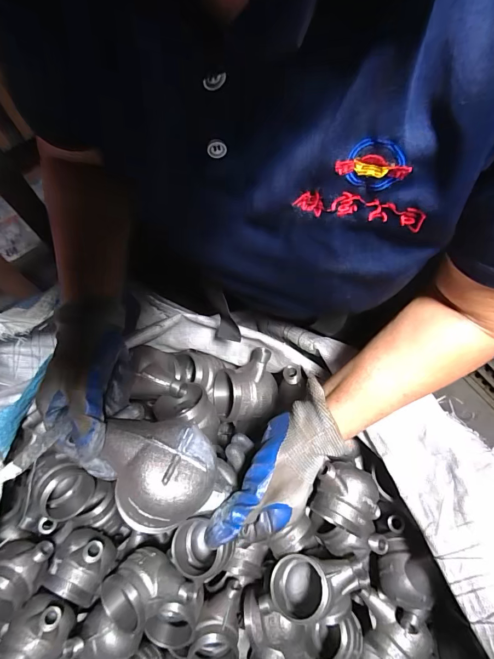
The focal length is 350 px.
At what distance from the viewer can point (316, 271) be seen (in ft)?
0.823

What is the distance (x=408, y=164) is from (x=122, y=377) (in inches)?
11.35

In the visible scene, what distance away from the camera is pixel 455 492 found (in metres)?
0.405

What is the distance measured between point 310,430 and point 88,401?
0.186m

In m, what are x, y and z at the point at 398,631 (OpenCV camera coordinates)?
(0.228, 0.452, 0.529)

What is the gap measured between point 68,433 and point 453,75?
343 mm

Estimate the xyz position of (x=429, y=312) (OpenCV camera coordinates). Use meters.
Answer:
(0.156, -0.014, 0.302)

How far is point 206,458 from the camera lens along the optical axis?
0.302 m

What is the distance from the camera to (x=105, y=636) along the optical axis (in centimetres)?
48.7

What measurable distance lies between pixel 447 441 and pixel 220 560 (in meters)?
0.347

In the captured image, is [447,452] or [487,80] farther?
[447,452]

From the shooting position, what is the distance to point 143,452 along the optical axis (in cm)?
28.7

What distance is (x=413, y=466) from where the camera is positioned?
44.4 centimetres

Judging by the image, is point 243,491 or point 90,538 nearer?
point 243,491

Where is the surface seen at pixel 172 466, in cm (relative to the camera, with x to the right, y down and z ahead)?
(-6.0, 11.0, 28.3)

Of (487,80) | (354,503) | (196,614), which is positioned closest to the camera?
(487,80)

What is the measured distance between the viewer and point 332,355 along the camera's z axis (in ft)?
1.580

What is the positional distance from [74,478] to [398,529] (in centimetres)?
52.0

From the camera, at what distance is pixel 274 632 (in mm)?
513

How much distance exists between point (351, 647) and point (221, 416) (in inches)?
15.96

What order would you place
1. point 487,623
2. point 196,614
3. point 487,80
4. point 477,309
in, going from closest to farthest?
point 487,80
point 477,309
point 487,623
point 196,614

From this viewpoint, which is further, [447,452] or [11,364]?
[11,364]

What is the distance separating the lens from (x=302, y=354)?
1.644 feet
